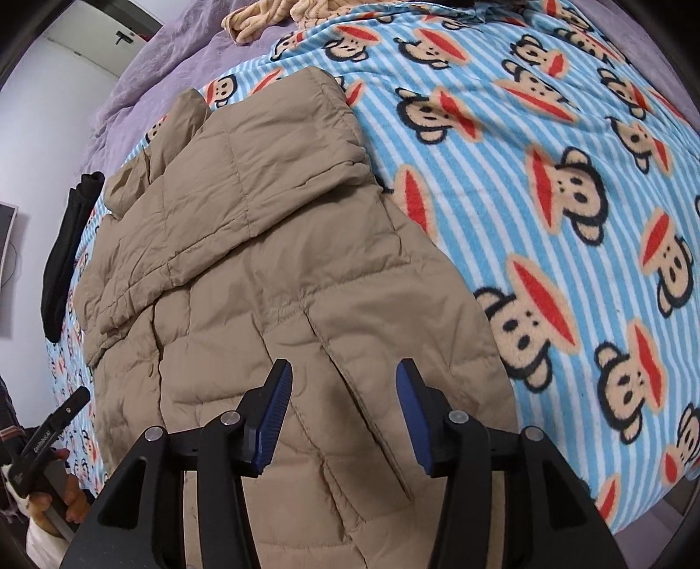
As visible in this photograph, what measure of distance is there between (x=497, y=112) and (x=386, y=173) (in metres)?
0.113

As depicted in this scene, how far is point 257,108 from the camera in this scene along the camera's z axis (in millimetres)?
201

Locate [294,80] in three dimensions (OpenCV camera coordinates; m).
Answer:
(-0.046, -0.213, 0.196)

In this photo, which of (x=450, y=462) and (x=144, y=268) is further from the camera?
(x=144, y=268)

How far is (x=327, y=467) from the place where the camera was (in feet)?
0.471

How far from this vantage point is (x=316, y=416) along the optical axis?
6.02 inches

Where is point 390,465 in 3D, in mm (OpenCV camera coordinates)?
(29, 100, 137)

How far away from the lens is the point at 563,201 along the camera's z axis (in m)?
0.137

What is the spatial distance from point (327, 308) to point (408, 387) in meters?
0.083

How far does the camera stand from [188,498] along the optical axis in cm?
16.9

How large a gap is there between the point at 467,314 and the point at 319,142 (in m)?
0.163

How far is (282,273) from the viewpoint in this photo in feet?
0.580

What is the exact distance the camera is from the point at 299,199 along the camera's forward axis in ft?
0.561

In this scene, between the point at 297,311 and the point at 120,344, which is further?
the point at 120,344

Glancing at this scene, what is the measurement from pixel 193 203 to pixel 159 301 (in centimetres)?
10.8

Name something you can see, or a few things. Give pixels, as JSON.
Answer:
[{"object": "dark handle", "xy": [124, 36]}, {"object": "wall", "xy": [44, 114]}]

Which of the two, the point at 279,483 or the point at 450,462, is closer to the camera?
the point at 450,462

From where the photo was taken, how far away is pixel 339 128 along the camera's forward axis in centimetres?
18.1
